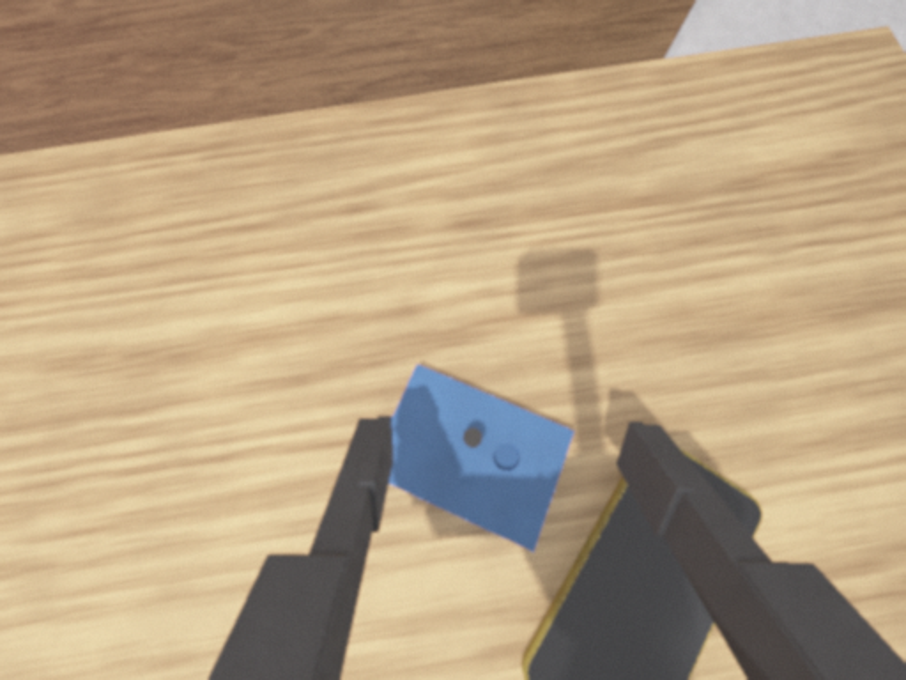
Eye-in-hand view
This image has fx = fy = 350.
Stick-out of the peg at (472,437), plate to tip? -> 12 mm
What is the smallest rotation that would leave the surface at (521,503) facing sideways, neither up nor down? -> 90°
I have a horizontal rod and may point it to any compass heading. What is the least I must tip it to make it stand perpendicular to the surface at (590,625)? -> 90°
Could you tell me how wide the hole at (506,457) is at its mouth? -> 15 mm
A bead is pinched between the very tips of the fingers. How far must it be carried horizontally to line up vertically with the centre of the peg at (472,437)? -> 15 mm
